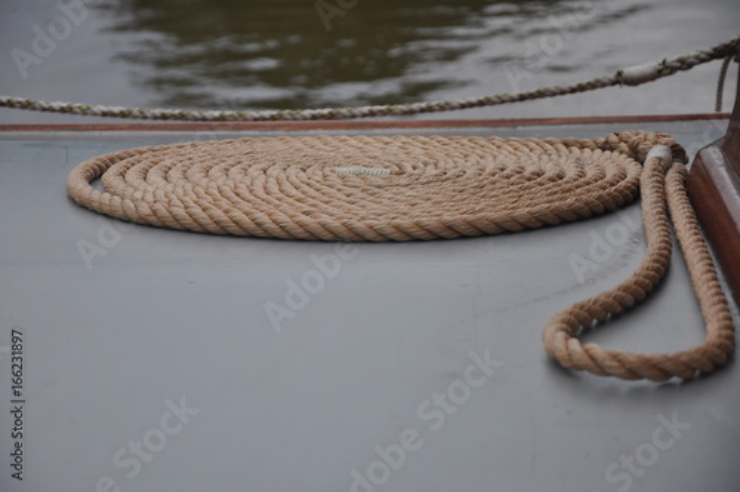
The coiled rope at (434, 209) appears at a camera distance of 1.53 m.
Measured point to point, the coiled rope at (434, 209) and the point at (428, 297) are 0.17 m apart.
The scene depth at the point at (428, 297) is 1.40 m.
The straight-line distance between the point at (324, 322) and the point at (271, 202) is 0.26 m.
From where the picture was taken, the point at (606, 335) is about 1.30 m away.
Seen from the camera, the point at (324, 322) lies at a depth of 1.36 m.
